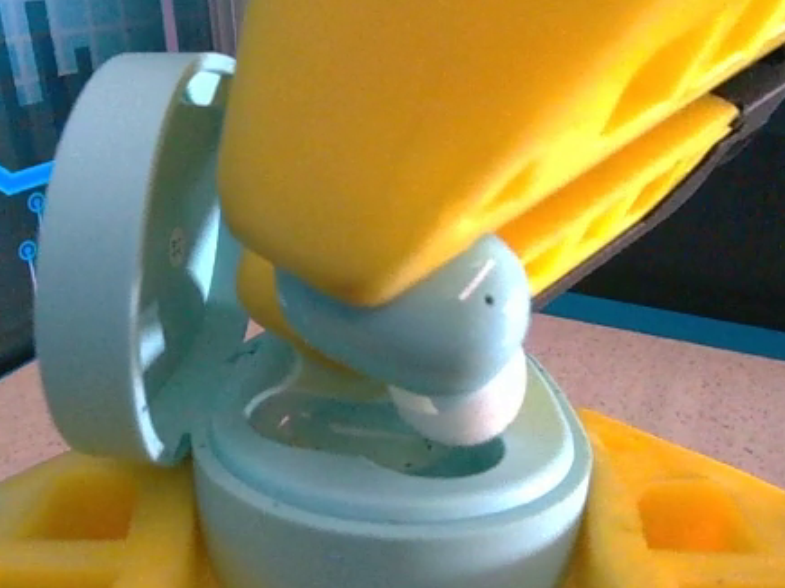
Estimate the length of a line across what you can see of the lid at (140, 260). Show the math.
Real span ≈ 3.4 cm
Edge pixels: (140, 55), (140, 459)
Apparent span = 459 - 55 = 404 px
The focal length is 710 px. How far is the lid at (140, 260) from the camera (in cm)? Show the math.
Depth = focal length × real span / apparent span = 710 × 3.4 / 404 = 6.0 cm
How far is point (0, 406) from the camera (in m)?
0.54
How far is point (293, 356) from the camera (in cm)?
6.8
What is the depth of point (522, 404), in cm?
6.9
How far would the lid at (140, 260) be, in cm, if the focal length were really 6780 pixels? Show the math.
Depth = focal length × real span / apparent span = 6780 × 3.4 / 404 = 57.1 cm
